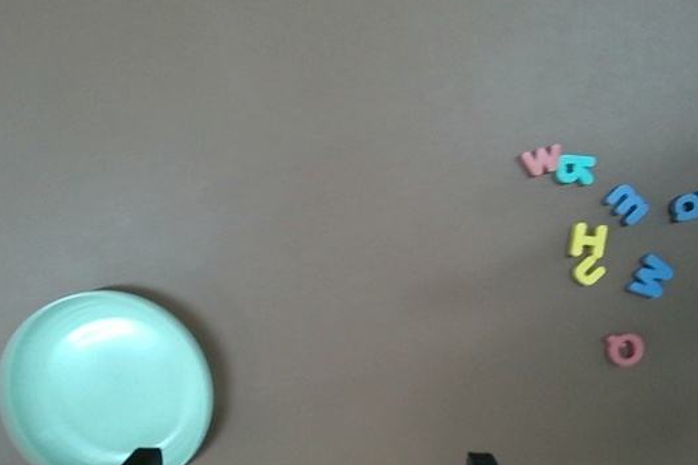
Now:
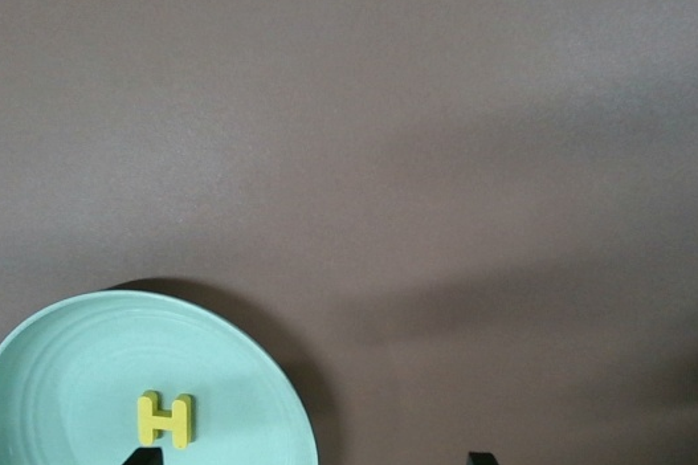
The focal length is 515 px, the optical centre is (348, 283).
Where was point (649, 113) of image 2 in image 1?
[354, 156]
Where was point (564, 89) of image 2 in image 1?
[307, 150]
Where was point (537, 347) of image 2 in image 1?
[325, 293]
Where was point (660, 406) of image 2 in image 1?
[403, 316]
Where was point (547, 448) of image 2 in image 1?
[346, 353]
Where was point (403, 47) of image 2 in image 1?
[219, 141]
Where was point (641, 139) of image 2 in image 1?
[353, 170]
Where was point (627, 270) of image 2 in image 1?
[364, 241]
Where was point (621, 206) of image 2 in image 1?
[352, 206]
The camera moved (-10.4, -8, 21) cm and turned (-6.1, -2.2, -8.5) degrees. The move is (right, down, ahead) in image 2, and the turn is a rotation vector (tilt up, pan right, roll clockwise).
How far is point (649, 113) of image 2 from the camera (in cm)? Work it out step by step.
Same point in image 1: (354, 156)
Lens distortion: small
Corrected for the turn = (354, 156) rotated by (6.1, 2.2, 8.5) degrees = (398, 100)
Parallax in x = 398 - 649 = -251 px
Pixels from centre = 398 - 348 = 50 px
Depth = (focal length * move right - pixels from centre * move ahead) / parallax = (515 * (-10.4) - 50 * 21) / (-251) = (-5356 - 1050) / (-251) = -6406 / (-251) = 25.5 cm
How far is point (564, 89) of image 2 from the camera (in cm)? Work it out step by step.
Same point in image 1: (307, 150)
Lens distortion: small
Corrected for the turn = (307, 150) rotated by (6.1, 2.2, 8.5) degrees = (351, 87)
Parallax in x = 351 - 564 = -213 px
Pixels from centre = 351 - 348 = 3 px
Depth = (focal length * move right - pixels from centre * move ahead) / parallax = (515 * (-10.4) - 3 * 21) / (-213) = (-5356 - 63) / (-213) = -5419 / (-213) = 25.4 cm
